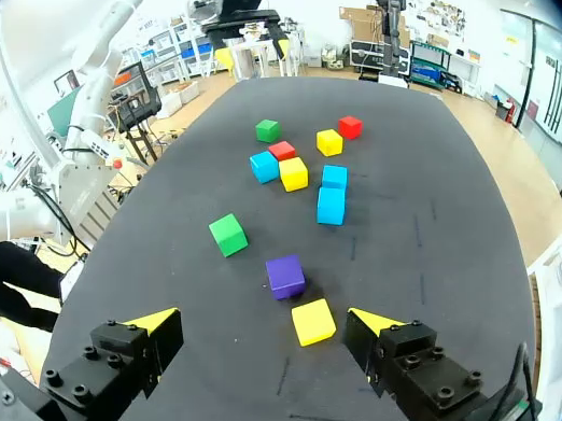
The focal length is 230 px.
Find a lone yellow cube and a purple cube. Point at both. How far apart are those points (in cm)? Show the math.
Lone yellow cube: at (313, 322), depth ≈ 17.0 cm
Purple cube: at (286, 275), depth ≈ 19.9 cm
Gap in the image plane ≈ 4.0 cm
Depth gap = 19.9 - 17.0 = 2.9 cm
Total distance = √(gap in the image plane² + depth gap²) = √(4.0² + 2.9²) = 4.9 cm
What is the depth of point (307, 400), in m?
0.16
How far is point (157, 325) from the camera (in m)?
0.09
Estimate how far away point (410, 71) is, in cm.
245.1
